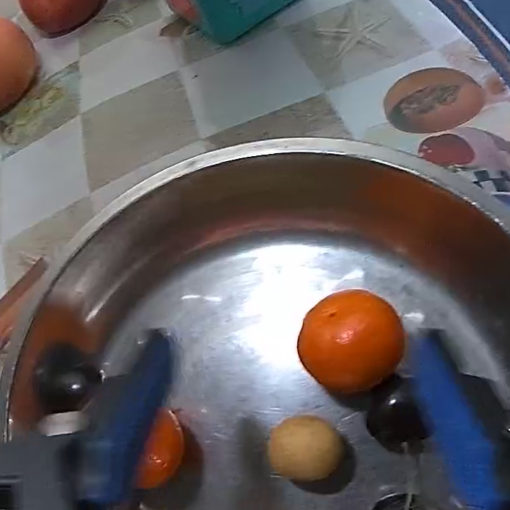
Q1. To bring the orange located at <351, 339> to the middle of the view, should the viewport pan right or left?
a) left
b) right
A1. b) right

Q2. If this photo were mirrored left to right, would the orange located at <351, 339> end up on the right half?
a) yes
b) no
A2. b) no

